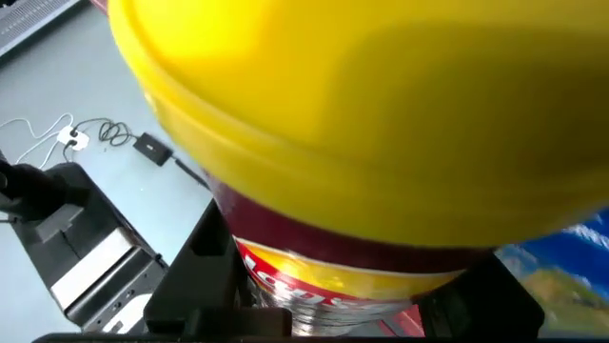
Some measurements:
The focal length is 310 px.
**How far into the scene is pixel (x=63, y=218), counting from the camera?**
532 mm

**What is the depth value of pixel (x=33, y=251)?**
511 mm

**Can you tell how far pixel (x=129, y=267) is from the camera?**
501 mm

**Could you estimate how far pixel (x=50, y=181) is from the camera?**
539 mm

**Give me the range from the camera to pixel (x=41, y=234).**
523 mm

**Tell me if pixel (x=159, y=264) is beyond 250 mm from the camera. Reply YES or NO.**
YES

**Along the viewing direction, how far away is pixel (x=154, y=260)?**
511 mm

